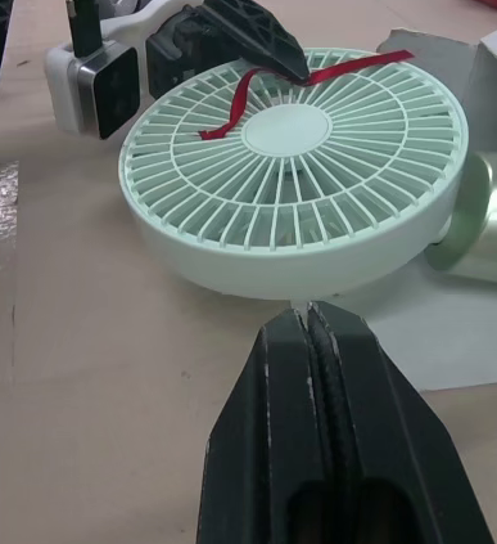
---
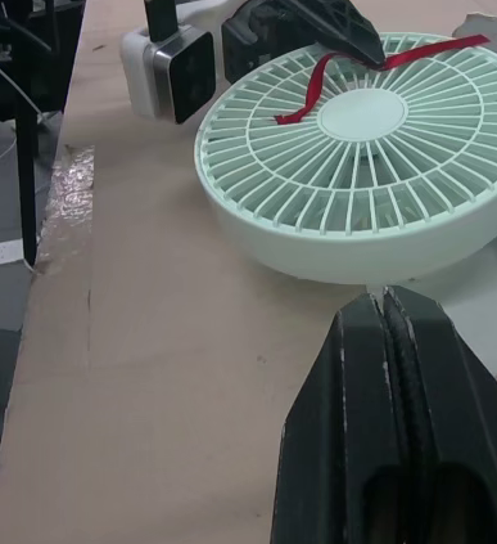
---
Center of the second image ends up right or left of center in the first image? Left
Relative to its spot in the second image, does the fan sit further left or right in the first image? Left
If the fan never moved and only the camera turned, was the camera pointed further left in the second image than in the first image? Yes
